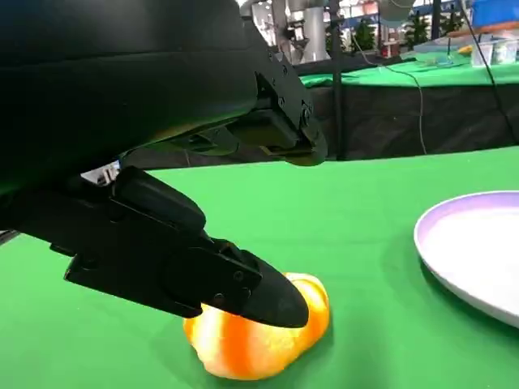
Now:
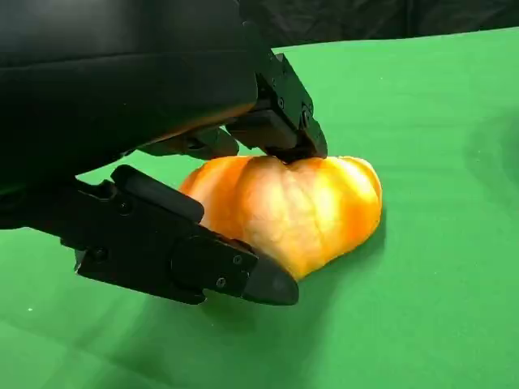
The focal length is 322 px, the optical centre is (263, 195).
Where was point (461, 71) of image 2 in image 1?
[377, 194]
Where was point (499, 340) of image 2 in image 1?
out of view
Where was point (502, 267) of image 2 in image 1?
[407, 351]
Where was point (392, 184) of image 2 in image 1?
[336, 292]
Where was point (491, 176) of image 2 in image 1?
[399, 283]
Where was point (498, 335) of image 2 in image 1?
out of view
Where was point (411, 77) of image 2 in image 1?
[343, 198]
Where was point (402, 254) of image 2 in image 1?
[346, 347]
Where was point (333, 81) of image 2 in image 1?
[285, 200]
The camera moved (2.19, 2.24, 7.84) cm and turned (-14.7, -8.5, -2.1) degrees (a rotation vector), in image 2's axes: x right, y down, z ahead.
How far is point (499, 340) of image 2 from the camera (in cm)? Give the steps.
Same point in image 1: out of view, so can't triangulate
Depth by eye ≈ 11.4 cm
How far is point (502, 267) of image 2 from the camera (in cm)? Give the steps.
Same point in image 1: (407, 351)
Lens distortion: small
Corrected for the turn = (407, 351) rotated by (14.7, 8.5, 2.1) degrees = (448, 272)
Shift in x = 448 − 502 = -54 px
Pixels from centre = 448 − 263 = 185 px
Depth = (focal length × move right − pixels from centre × move ahead) / shift = (322 × 2.19 − 185 × 7.84) / (-54) = (705.18 − 1450.4) / (-54) = -745.22 / (-54) = 13.8 cm
